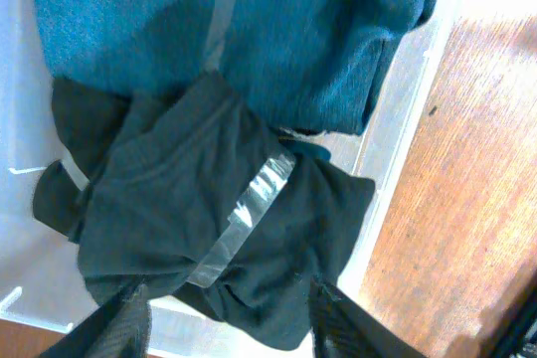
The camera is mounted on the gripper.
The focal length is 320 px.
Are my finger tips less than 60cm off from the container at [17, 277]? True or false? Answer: True.
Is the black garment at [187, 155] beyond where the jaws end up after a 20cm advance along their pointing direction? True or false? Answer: False.
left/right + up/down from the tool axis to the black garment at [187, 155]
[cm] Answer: 2.5cm left and 0.4cm up.
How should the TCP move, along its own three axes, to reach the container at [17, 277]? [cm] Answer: 17.5cm left, 11.5cm down and 12.9cm forward.
